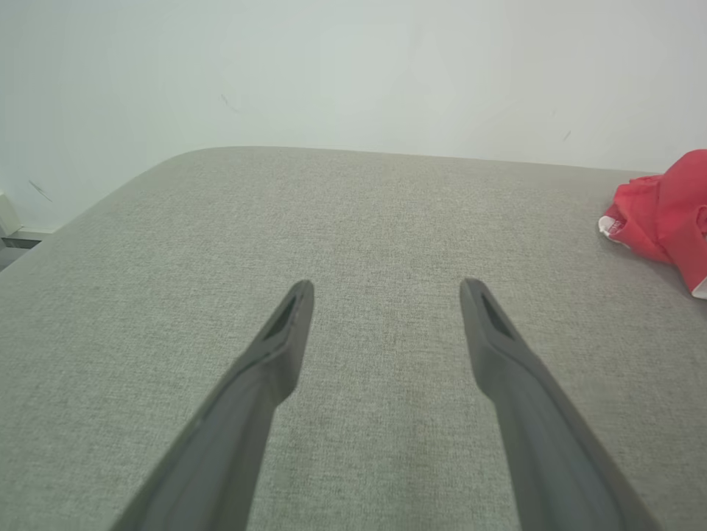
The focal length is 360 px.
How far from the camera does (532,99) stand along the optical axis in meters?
0.57

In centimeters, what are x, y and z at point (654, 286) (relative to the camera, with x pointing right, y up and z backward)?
(21.2, -1.4, -22.9)

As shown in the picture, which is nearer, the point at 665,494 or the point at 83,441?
the point at 665,494

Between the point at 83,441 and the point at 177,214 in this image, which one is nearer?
the point at 83,441

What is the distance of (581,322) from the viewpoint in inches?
8.23

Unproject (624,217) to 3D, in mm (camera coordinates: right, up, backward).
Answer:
(213, 38, -259)

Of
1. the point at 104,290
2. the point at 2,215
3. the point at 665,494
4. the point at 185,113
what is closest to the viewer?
the point at 665,494

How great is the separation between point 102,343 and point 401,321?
18.0cm

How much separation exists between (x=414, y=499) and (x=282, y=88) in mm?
634

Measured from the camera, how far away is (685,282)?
22.5cm

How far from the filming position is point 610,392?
0.572ft

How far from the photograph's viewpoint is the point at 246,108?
64.5cm

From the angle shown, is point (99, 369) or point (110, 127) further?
point (110, 127)

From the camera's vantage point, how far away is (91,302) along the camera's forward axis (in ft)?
0.81

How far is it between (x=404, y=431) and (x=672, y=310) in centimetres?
19.7

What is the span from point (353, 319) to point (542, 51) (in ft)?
1.83

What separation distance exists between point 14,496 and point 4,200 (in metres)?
0.91

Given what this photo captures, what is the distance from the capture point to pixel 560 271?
0.803ft

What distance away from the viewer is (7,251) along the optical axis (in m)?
0.79

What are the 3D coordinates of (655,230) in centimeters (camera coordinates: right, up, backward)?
(22.8, 2.7, -24.6)

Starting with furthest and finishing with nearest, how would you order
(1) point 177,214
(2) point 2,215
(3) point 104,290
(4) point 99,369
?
1. (2) point 2,215
2. (1) point 177,214
3. (3) point 104,290
4. (4) point 99,369

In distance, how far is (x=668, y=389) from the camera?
17.3 cm

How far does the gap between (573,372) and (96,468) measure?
9.70 inches
